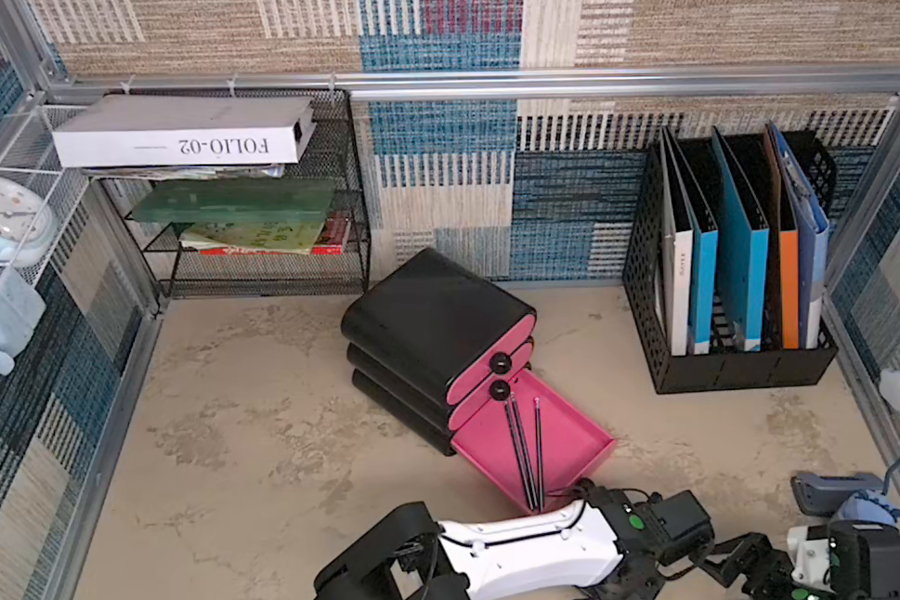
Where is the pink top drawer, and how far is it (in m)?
(500, 350), 0.929 m
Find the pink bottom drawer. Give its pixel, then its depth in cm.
(573, 440), 101.9 cm
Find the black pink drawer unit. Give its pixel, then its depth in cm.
(453, 371), 88.6 cm
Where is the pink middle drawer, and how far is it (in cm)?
(476, 397), 94.8 cm
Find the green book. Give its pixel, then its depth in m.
(179, 204), 1.000 m
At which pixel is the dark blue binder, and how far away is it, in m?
(808, 212), 0.900 m
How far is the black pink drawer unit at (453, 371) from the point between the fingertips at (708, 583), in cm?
38.5
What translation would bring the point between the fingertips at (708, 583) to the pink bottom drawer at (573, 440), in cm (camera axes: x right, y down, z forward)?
-11.7, -13.4, 22.4
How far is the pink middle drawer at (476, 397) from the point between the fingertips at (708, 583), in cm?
36.1
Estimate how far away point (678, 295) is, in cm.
93.7
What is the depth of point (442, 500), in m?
0.970
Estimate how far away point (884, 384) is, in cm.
82.0
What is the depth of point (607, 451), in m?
0.981
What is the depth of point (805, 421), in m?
1.052
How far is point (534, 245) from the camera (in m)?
1.212
